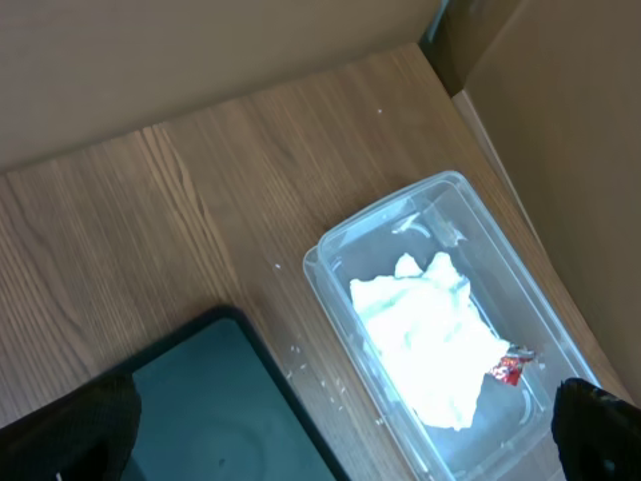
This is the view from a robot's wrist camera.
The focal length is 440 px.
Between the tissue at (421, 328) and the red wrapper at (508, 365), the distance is 11 cm.
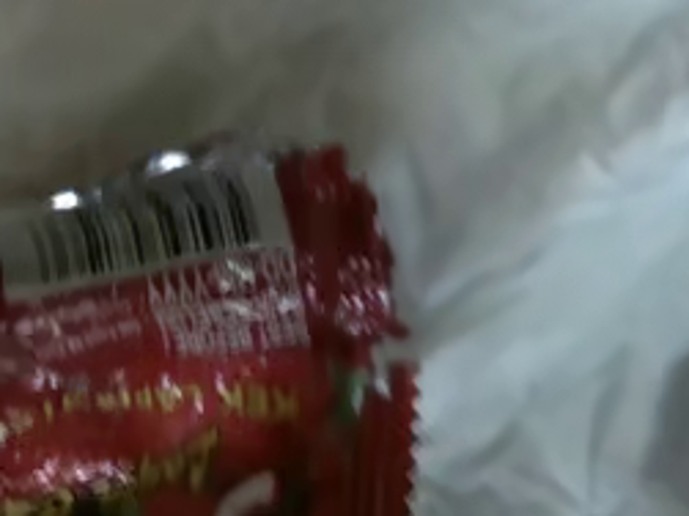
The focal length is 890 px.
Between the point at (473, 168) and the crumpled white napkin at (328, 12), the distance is 3 cm.
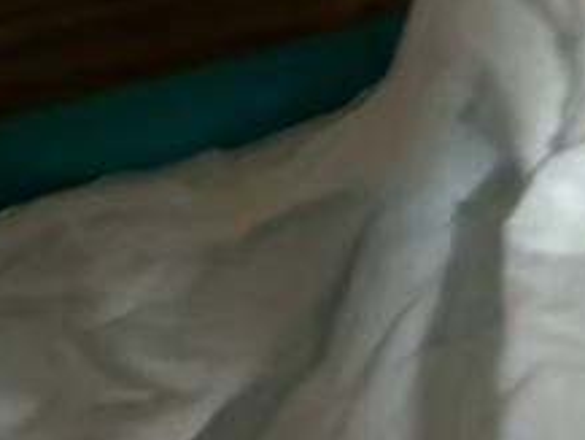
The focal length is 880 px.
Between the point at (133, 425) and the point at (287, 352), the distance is 2 cm.
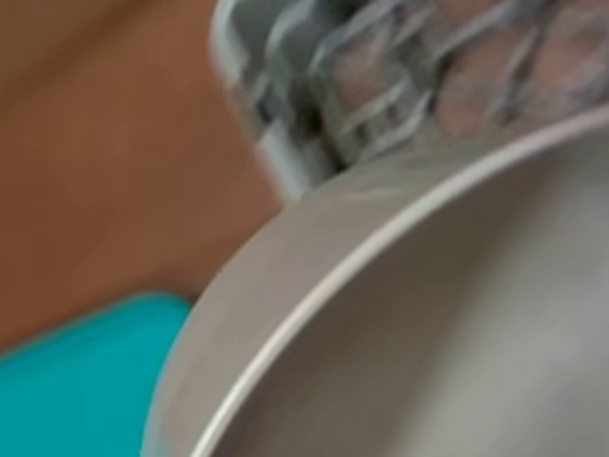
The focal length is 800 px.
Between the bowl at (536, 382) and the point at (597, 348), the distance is 1 cm.
